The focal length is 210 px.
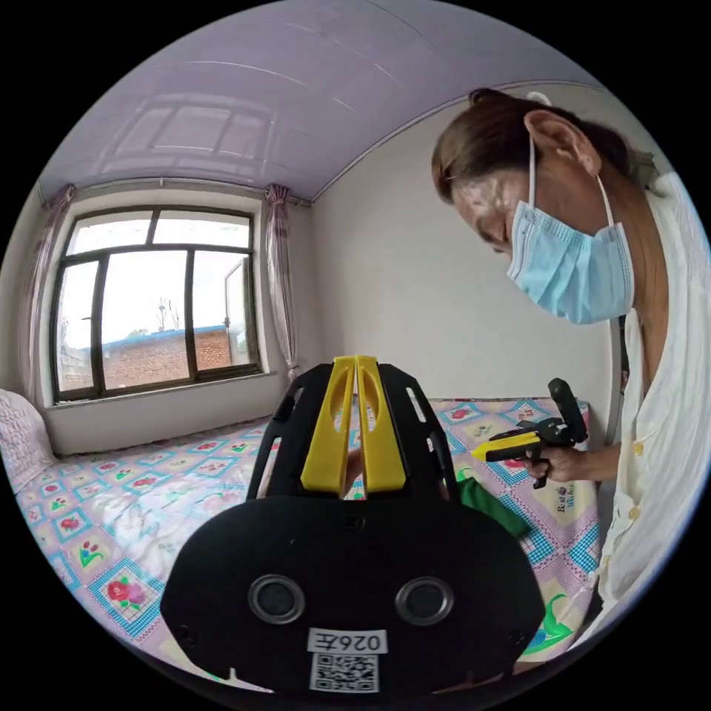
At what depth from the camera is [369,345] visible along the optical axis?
1986mm

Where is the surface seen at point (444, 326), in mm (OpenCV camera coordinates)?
(647, -259, 1469)

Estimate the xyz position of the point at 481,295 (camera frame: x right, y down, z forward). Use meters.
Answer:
(0.848, -0.451, 1.245)

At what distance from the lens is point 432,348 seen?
1.569m

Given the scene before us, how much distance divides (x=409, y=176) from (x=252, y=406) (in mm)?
2667

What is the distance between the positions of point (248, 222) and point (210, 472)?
2.557m

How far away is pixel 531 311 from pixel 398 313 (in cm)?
103.3

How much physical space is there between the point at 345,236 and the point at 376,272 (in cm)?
59.9

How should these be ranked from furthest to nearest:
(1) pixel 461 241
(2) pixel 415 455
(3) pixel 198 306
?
(3) pixel 198 306 → (1) pixel 461 241 → (2) pixel 415 455

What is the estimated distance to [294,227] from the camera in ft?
6.781

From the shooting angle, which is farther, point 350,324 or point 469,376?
point 350,324

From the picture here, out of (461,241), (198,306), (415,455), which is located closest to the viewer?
(415,455)

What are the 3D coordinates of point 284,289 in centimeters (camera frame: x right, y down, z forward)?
(-76.2, -73.5, 198.9)

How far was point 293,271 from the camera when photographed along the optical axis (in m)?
2.130

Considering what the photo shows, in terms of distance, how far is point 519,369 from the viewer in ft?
3.778

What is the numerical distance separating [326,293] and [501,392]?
1974 millimetres

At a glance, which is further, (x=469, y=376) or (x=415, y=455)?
(x=469, y=376)

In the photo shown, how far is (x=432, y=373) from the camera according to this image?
1596 mm

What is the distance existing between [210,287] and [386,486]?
2.522 m

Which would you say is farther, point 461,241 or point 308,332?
point 308,332

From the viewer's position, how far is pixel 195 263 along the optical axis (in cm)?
164.8

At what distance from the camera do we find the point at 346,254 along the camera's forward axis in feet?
6.494

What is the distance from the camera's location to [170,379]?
1.553 m
